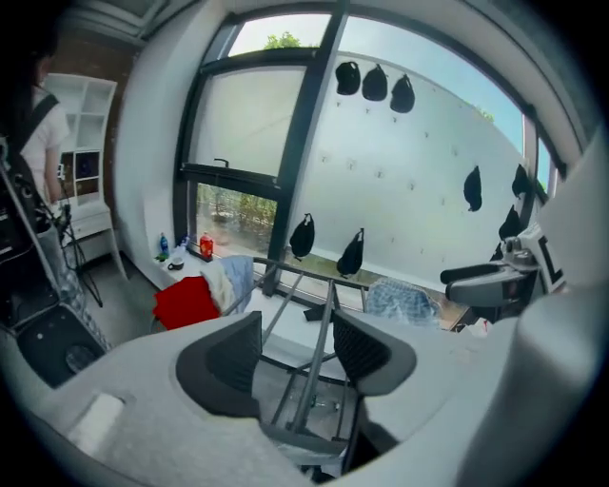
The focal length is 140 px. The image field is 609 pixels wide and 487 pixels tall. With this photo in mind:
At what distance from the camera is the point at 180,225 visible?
101.8 centimetres

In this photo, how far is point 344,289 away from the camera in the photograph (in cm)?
98.5

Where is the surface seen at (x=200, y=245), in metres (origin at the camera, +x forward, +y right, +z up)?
(1.023, -0.803, -0.029)

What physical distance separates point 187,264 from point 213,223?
39.3 cm

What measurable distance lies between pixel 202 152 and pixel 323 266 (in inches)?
45.22

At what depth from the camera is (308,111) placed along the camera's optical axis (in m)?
0.542

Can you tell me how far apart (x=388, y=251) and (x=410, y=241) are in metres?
0.144

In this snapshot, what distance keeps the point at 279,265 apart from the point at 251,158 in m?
0.638

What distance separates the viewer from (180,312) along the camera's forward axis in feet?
0.866

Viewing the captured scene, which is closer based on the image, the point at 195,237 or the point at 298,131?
the point at 298,131

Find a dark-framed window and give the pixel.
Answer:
(248, 123)

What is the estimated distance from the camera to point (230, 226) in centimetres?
97.7

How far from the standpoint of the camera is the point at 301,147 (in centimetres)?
61.2

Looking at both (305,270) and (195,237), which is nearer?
(305,270)

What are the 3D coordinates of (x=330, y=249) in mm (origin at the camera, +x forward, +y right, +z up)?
(844, 181, -44)

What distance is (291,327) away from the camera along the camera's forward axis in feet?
2.494

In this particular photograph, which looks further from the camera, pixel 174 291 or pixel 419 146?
pixel 419 146

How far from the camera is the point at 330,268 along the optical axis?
0.888 metres
